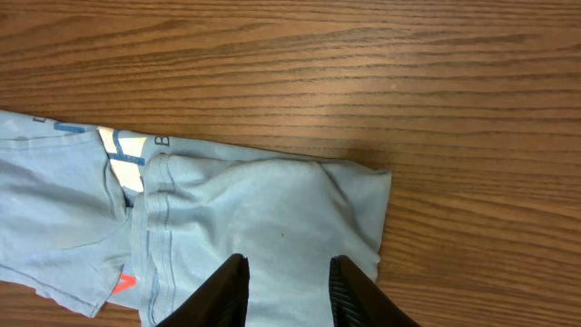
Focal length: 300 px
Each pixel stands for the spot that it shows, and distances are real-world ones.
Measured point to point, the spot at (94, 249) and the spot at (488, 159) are 37 cm apart.
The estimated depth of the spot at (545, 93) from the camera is 21 cm.
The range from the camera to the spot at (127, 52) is 26 cm.
